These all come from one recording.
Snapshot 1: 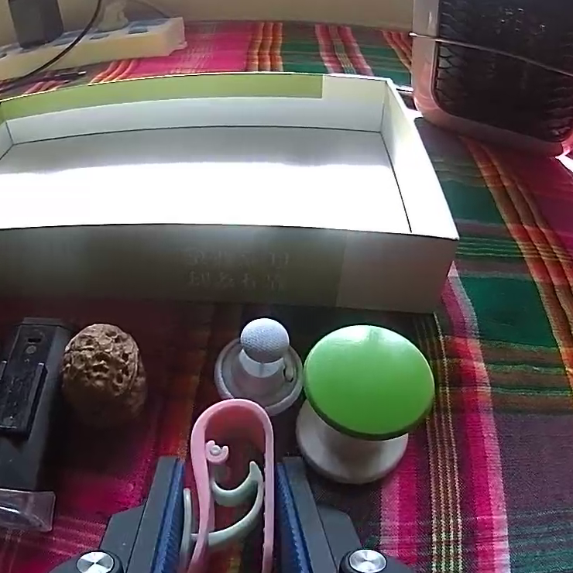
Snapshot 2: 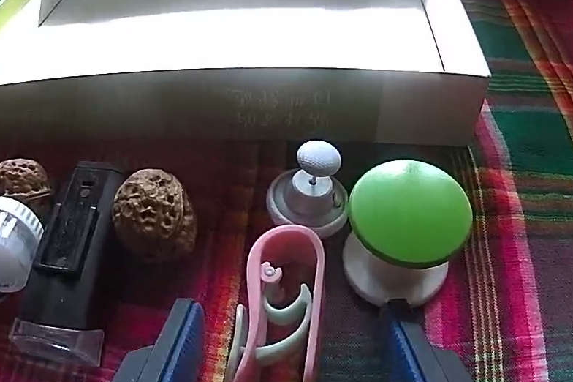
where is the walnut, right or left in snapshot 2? left
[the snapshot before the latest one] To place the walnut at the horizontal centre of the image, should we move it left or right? right
